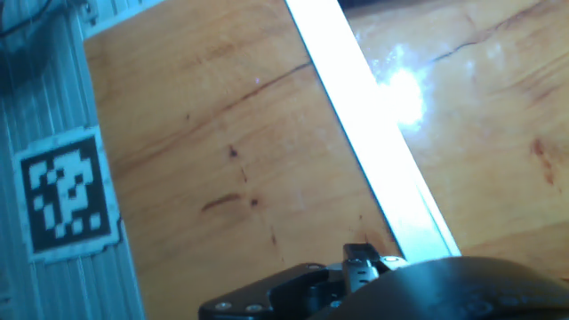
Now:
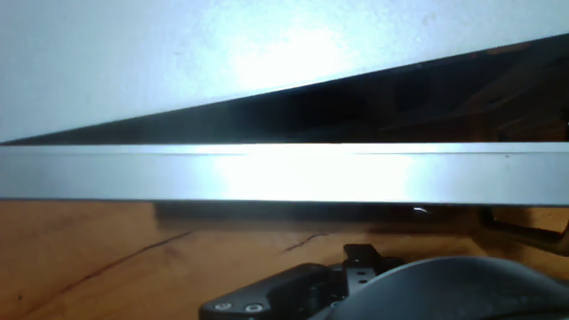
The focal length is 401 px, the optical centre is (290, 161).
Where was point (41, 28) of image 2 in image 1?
out of view
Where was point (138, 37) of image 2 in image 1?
out of view
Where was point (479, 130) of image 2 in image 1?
out of view
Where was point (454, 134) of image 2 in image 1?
out of view
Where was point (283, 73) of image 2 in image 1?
out of view
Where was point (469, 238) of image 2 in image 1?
out of view
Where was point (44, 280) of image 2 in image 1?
[206, 101]
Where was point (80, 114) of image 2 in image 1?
out of view
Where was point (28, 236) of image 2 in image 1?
[193, 64]
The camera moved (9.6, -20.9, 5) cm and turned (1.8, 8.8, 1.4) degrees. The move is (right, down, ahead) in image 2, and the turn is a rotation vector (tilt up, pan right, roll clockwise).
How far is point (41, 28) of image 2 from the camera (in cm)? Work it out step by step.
Same point in image 1: out of view, so can't triangulate
Estimated depth ~ 21.1 cm
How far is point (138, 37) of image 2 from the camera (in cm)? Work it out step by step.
Same point in image 1: out of view, so can't triangulate
Estimated depth ~ 20.4 cm
